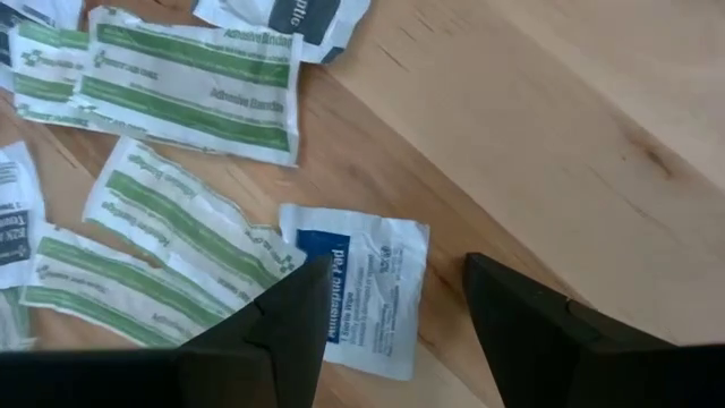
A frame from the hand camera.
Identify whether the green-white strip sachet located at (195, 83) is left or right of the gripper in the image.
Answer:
left
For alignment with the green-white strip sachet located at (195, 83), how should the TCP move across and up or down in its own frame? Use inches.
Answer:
left: 2.7 in, up: 2.0 in
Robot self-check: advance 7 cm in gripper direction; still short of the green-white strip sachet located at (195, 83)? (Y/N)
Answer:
N
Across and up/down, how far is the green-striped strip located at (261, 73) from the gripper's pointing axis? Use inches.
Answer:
left: 1.8 in, up: 2.1 in
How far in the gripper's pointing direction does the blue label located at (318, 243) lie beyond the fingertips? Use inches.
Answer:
0.4 in
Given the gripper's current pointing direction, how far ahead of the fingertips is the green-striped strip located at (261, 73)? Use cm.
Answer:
2.6 cm
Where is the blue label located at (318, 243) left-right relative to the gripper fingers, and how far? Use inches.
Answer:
left: 1.1 in
